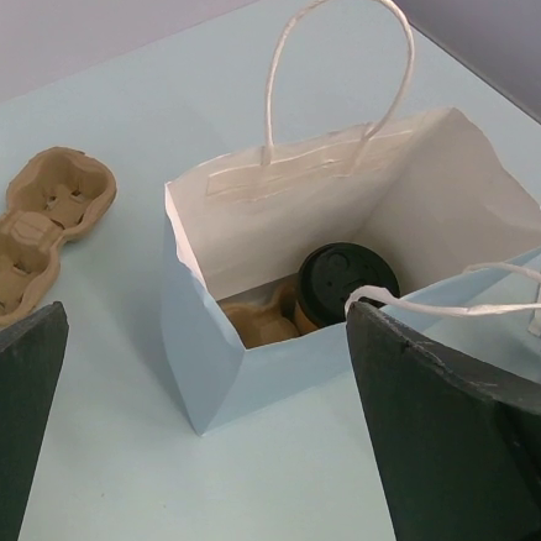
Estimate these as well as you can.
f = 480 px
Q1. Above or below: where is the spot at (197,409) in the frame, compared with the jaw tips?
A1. below

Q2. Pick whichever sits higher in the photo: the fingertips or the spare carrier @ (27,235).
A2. the spare carrier @ (27,235)

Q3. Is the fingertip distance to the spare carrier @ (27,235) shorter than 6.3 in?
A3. no

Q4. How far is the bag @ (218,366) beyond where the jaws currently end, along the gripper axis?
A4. approximately 5.0 cm

